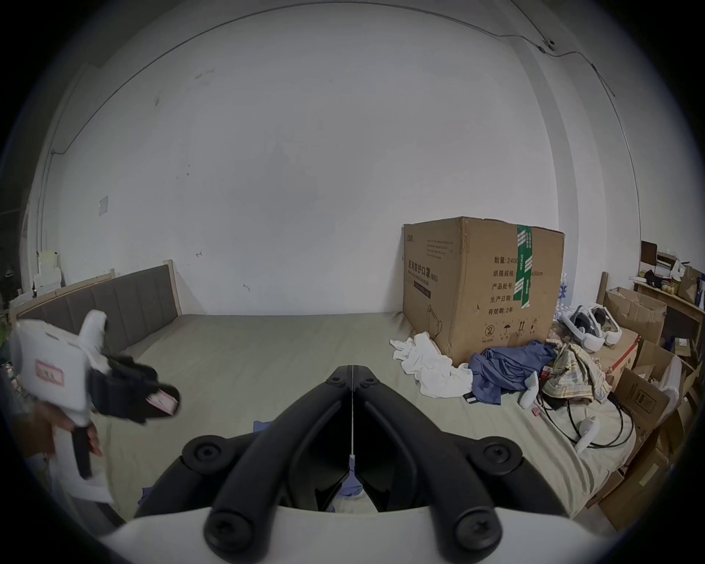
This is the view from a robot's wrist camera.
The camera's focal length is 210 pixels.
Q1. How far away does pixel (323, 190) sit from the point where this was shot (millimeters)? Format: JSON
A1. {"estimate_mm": 1057}

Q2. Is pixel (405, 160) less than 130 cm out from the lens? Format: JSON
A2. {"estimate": true}

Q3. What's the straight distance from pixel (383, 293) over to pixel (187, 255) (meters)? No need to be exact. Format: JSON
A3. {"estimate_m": 1.29}

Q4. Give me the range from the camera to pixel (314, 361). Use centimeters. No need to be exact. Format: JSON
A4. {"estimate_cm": 71}

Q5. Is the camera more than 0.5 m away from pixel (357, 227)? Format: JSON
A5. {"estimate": true}

